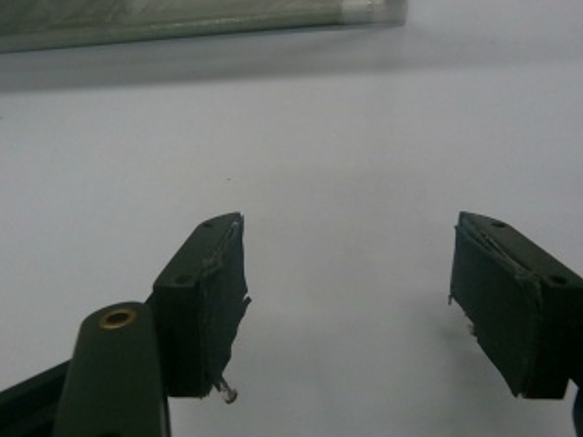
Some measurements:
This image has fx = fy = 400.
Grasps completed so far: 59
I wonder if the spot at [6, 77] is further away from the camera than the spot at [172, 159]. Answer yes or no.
yes
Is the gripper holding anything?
No, there is nothing between its fingers.
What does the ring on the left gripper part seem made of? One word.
Brass
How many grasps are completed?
59 grasps
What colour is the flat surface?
The surface is a pale greyish white.
